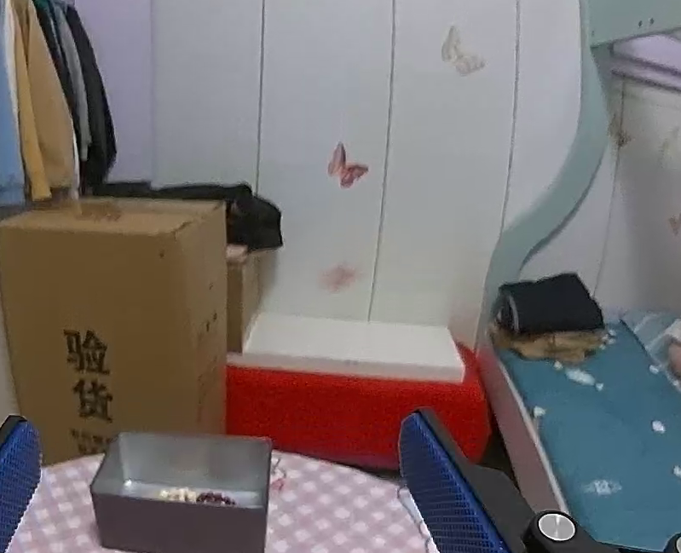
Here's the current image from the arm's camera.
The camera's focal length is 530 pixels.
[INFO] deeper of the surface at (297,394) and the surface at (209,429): surface at (297,394)
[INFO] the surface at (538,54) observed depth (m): 1.50
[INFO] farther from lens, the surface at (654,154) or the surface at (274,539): surface at (654,154)
